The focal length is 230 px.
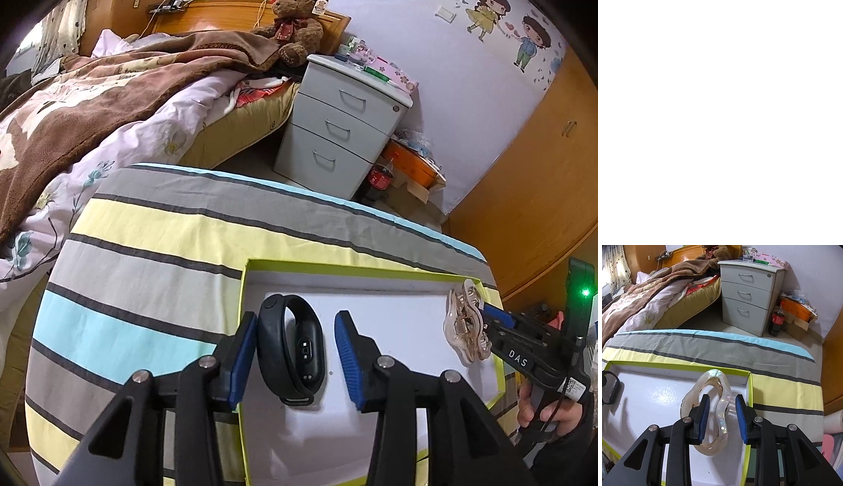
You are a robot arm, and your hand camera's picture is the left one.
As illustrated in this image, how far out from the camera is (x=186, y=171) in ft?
0.714

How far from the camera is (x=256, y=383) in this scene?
12.6 cm

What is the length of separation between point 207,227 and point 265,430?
161 millimetres

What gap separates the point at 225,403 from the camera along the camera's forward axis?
2.28 inches

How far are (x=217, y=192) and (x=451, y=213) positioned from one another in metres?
1.440

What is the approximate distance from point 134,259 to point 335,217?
19.4 cm

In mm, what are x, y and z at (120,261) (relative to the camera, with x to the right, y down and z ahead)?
(-140, 12, 142)

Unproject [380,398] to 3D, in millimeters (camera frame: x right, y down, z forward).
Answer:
(27, 50, 60)

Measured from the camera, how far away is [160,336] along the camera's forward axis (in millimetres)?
124

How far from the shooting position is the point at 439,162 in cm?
109.8

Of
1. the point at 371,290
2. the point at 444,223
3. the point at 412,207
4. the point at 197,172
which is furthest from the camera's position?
the point at 444,223

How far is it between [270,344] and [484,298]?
0.902ft

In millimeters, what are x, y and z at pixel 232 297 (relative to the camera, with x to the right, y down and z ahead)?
(-48, 39, 158)

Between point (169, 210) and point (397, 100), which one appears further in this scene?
point (397, 100)

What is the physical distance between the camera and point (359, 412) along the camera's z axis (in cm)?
13.0

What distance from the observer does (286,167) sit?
1.017 m

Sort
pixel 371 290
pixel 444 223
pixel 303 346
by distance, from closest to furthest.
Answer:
pixel 303 346
pixel 371 290
pixel 444 223

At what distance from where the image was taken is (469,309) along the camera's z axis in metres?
0.181

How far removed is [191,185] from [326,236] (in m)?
0.143

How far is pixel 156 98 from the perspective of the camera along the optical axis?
1.274ft

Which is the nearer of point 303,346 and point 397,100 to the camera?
point 303,346

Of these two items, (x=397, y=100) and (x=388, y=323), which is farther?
(x=397, y=100)

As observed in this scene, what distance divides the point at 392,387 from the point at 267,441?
101 mm
